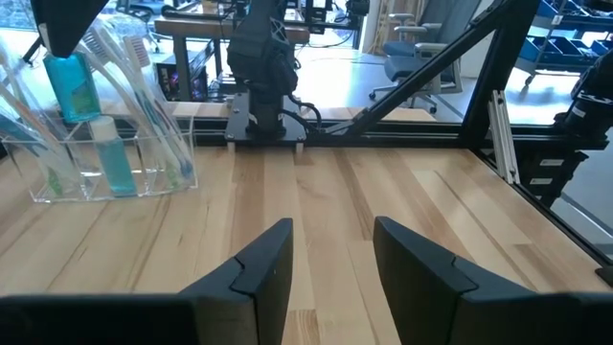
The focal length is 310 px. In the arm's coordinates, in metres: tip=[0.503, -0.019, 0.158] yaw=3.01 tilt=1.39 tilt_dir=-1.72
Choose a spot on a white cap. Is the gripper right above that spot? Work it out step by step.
White cap: pixel (101, 125)
Spot straight below the gripper: below the image
Error right in the image ≈ -0.226 m
Error up in the image ≈ 0.223 m
Image right, in the arm's axes = (cos(yaw), sin(yaw)) = (cos(3.01), sin(3.01)) = (-0.991, 0.131)
Image up, in the arm's axes = (-sin(yaw), cos(yaw)) = (-0.131, -0.991)
Move = error right · image right + error up · image up = -0.226 · (-0.991, 0.131) + 0.223 · (-0.131, -0.991) = (0.195, -0.251) m
Goal = tip + move = (0.503, -0.019) + (0.195, -0.251) = (0.698, -0.270) m
Distance to move = √(0.195² + (-0.251)²) = 0.318 m
Lined up (within 0.02 m)? 0.318 ≥ 0.02, so no
